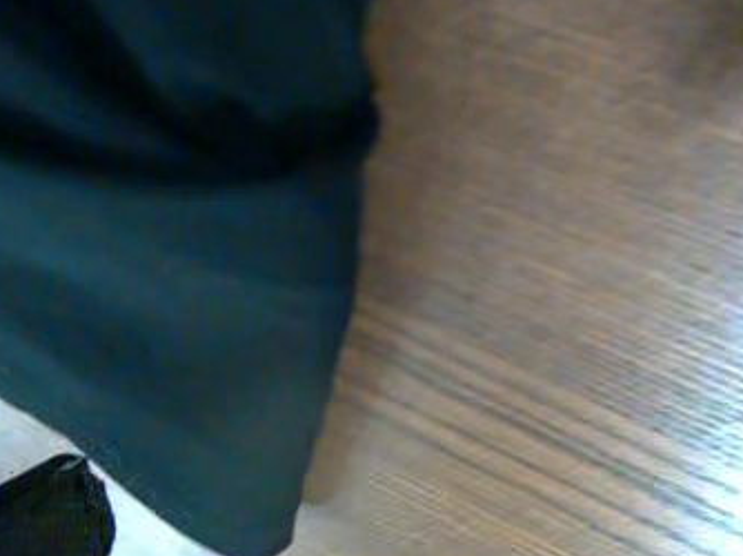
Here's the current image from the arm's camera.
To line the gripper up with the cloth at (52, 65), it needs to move 8.4 cm left.
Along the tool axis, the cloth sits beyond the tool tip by 8.6 cm.
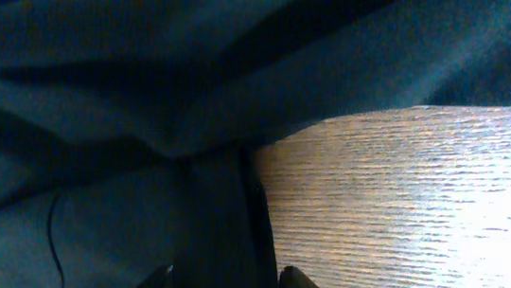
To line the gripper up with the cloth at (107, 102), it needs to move 4.3 cm left.
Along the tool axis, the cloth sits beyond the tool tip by 3.9 cm.
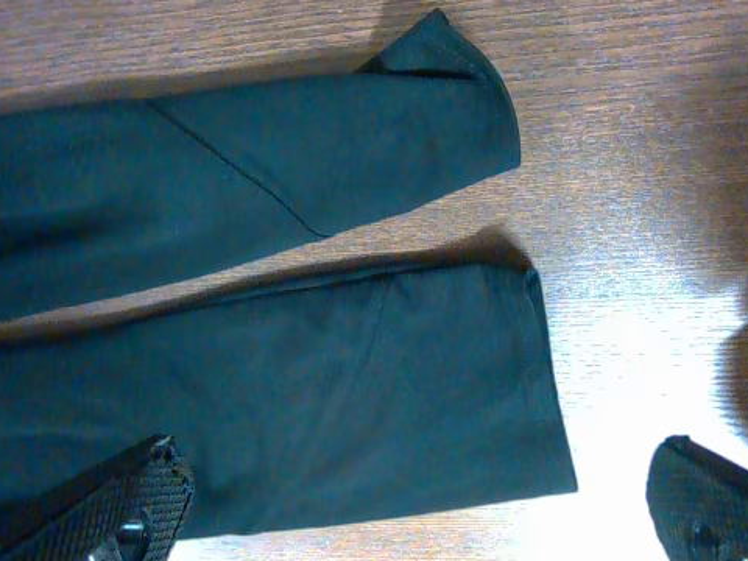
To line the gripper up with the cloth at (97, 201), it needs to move 15.0 cm left.
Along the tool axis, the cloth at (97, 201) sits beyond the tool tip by 15.5 cm.
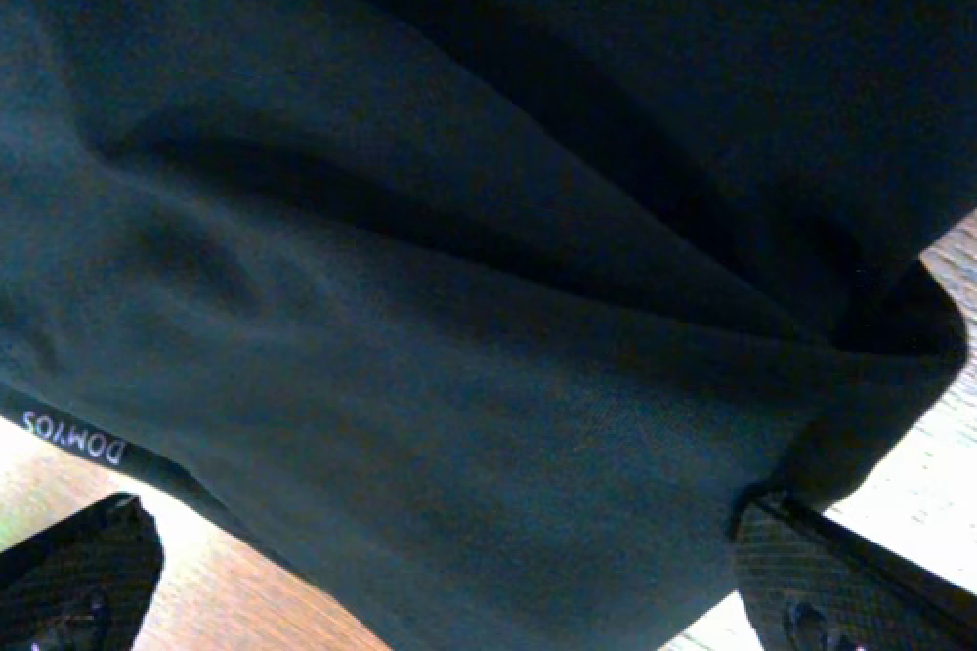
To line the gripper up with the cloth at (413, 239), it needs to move 0.5 cm left.
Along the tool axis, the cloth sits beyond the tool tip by 3.3 cm.
